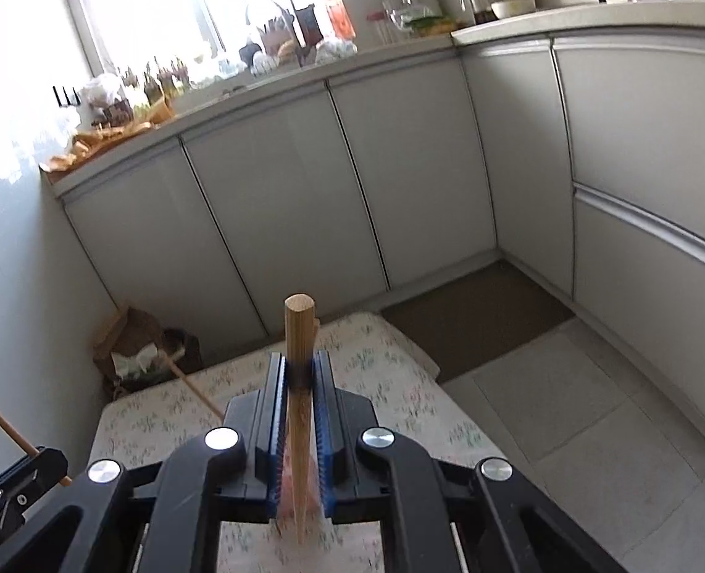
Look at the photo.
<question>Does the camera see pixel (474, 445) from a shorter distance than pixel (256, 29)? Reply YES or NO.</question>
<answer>YES</answer>
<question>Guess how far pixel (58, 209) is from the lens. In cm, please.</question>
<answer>79.4</answer>
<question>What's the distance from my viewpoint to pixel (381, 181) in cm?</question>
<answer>102.2</answer>
